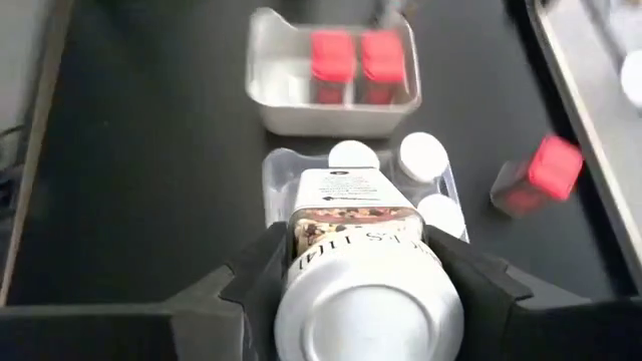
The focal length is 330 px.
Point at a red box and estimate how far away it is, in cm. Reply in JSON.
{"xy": [333, 44], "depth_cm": 39.2}
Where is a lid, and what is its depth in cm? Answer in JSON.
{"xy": [556, 164], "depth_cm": 35.6}
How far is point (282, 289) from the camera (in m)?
0.086
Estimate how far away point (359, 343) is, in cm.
7.6
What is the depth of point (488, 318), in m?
0.068
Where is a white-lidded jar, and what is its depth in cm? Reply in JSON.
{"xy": [371, 309], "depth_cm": 7.5}
